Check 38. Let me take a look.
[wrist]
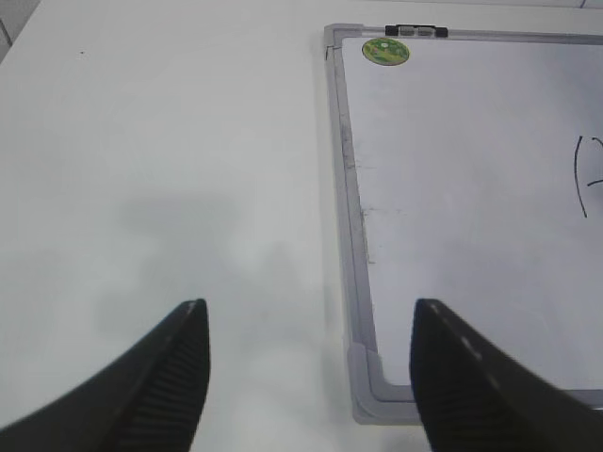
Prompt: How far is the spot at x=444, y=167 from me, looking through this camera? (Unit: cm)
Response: 43.3 cm

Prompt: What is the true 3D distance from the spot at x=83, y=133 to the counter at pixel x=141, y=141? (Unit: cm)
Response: 5.6 cm

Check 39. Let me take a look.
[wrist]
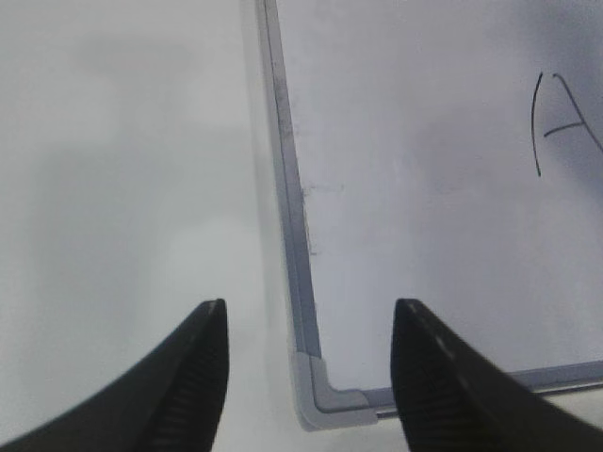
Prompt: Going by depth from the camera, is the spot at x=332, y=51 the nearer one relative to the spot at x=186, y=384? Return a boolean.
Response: false

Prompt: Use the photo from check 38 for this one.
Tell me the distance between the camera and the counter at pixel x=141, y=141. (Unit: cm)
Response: 43.9 cm

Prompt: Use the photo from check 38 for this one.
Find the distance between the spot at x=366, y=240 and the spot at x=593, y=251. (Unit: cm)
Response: 18.4 cm

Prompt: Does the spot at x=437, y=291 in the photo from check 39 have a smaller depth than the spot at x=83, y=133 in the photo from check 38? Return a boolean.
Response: true

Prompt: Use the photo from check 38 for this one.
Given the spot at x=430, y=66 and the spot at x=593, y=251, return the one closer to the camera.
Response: the spot at x=593, y=251

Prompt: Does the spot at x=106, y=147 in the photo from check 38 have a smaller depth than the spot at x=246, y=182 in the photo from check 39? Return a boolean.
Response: false

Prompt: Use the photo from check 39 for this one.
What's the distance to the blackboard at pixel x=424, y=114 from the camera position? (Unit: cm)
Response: 39.7 cm

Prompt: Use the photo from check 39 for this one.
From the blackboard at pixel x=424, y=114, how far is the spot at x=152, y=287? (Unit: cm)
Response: 25.9 cm

